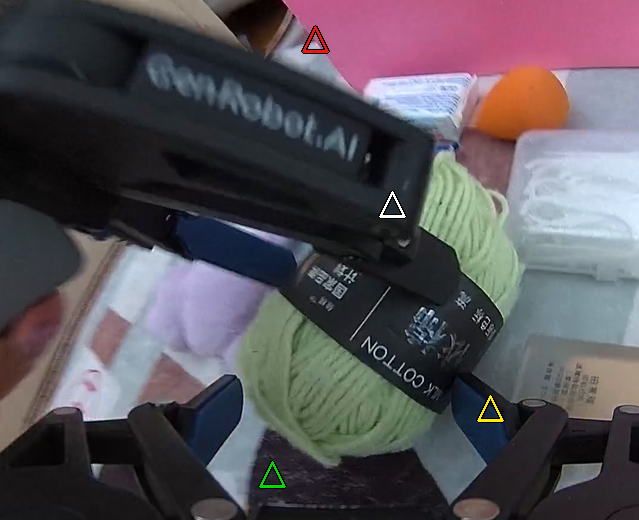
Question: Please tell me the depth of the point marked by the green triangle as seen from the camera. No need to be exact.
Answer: 8 inches from the camera.

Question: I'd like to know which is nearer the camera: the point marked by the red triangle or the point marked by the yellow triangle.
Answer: The point marked by the yellow triangle, by the look of it.

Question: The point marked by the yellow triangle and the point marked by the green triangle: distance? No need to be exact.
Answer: Straight line: 6 inches.

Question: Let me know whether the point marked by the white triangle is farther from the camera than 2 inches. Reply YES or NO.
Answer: YES.

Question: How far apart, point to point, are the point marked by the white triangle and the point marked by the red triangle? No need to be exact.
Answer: Looks like 11 inches.

